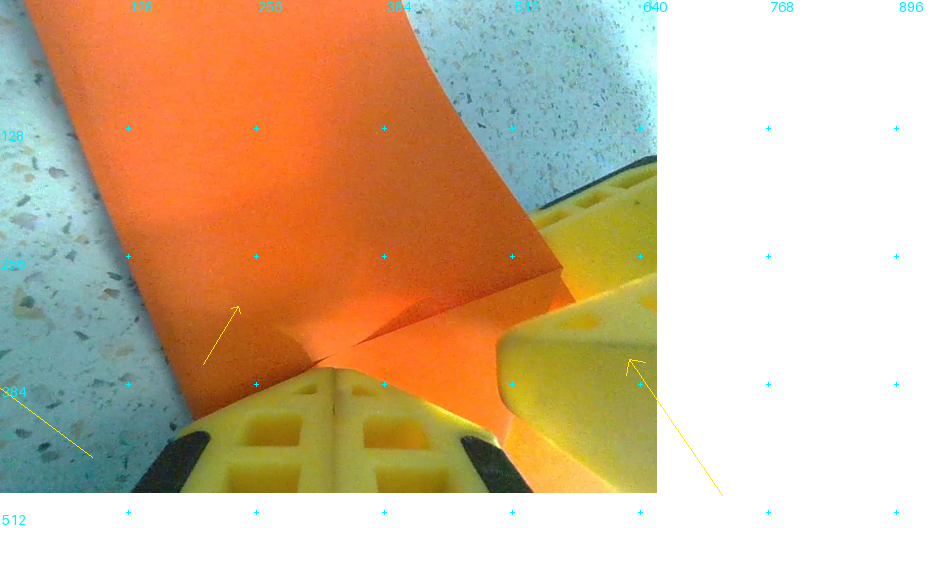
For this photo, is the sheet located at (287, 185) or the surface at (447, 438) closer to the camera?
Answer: surface at (447, 438)
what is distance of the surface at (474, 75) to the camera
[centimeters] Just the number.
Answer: 14
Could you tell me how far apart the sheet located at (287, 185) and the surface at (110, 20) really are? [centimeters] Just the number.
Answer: 5
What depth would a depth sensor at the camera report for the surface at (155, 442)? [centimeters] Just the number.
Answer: 8
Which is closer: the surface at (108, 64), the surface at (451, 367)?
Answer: surface at (108, 64)
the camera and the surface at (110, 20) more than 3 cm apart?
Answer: Yep
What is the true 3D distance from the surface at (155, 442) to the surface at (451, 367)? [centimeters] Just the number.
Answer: 8
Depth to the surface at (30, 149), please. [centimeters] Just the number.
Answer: 7
